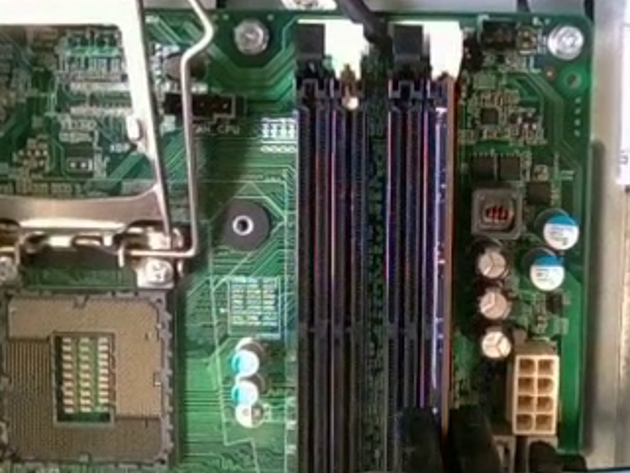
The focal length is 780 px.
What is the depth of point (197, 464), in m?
0.186
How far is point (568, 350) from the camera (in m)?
0.185
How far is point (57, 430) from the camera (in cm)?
18.3
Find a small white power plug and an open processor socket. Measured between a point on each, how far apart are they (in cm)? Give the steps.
Small white power plug: pixel (526, 391), depth ≈ 17.4 cm
Open processor socket: pixel (85, 371), depth ≈ 18.3 cm
Difference in the image plane ≈ 10.3 cm
Depth difference = 18.3 - 17.4 = 0.9 cm
Straight-line distance = sqrt(difference in the image plane^2 + depth difference^2) = sqrt(10.3^2 + 0.9^2) = 10.3 cm
